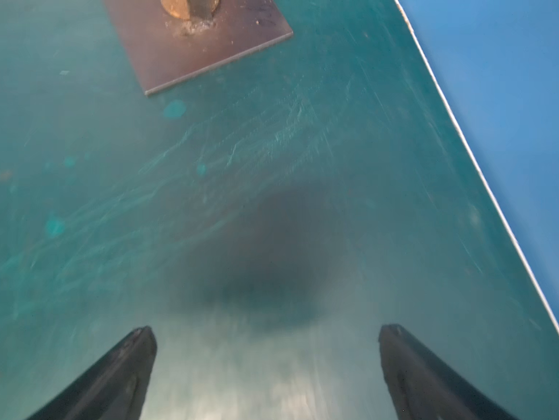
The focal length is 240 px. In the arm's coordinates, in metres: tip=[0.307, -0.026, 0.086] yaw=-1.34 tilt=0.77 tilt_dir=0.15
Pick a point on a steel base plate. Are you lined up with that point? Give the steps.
Steel base plate: at (176, 49)
Spot straight below the gripper: (253, 322)
Offset right in the picture ≈ -0.074 m
Offset up in the picture ≈ 0.210 m
Picture right, in the arm's axes = (cos(yaw), sin(yaw)) = (cos(-1.34), sin(-1.34)) = (0.229, -0.973)
Picture up, in the arm's axes = (-sin(yaw), cos(yaw)) = (0.973, 0.229)
Move = offset right × picture right + offset up × picture up = -0.074 × (0.229, -0.973) + 0.210 × (0.973, 0.229) = (0.187, 0.120) m
Target = tip + move = (0.307, -0.026) + (0.187, 0.120) = (0.494, 0.094) m
Length of the move = √(0.187² + 0.120²) = 0.222 m
Lined up (within 0.02 m)? 0.222 ≥ 0.02, so no
